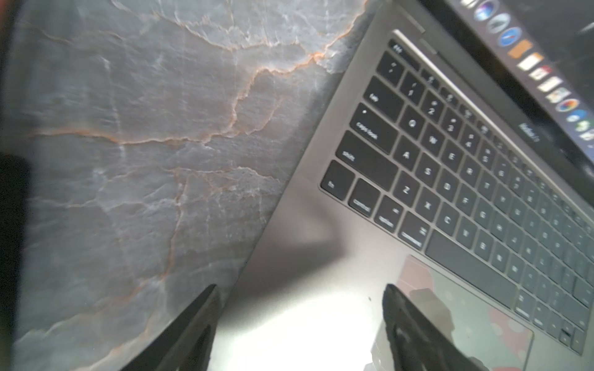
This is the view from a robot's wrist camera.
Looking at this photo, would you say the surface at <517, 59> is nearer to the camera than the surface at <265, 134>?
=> No
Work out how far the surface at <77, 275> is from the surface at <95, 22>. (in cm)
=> I get 10.3 cm.
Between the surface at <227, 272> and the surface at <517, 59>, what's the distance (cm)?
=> Somewhere around 21.7 cm.
